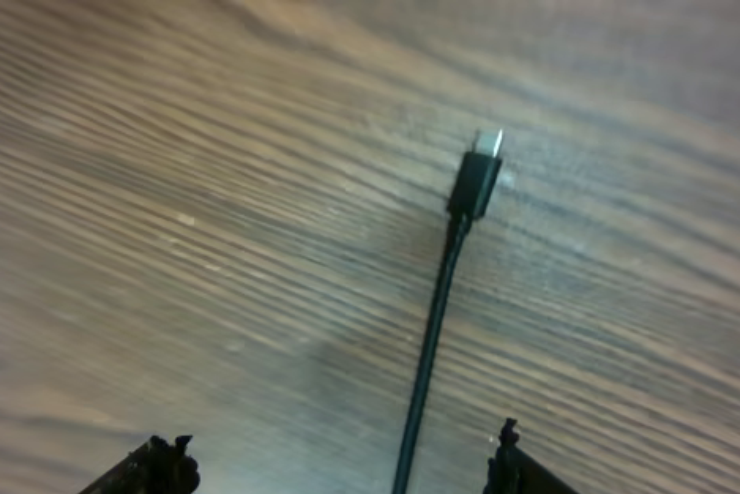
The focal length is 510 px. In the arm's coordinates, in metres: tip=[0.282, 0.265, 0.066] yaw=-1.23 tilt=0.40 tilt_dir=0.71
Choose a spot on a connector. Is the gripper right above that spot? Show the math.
Connector: at (480, 163)
Going straight down, the gripper lands at: (377, 370)
Error right in the image ≈ 0.032 m
Error up in the image ≈ 0.068 m
Image right, in the arm's axes = (cos(yaw), sin(yaw)) = (cos(-1.23), sin(-1.23)) = (0.334, -0.942)
Image up, in the arm's axes = (-sin(yaw), cos(yaw)) = (0.942, 0.334)
Move = error right * image right + error up * image up = 0.032 * (0.334, -0.942) + 0.068 * (0.942, 0.334) = (0.075, -0.007) m
New position = tip + move = (0.282, 0.265) + (0.075, -0.007) = (0.357, 0.258) m
Distance to move = sqrt(0.075^2 + (-0.007)^2) = 0.075 m
Lined up (within 0.02 m)? 0.075 >= 0.02, so no
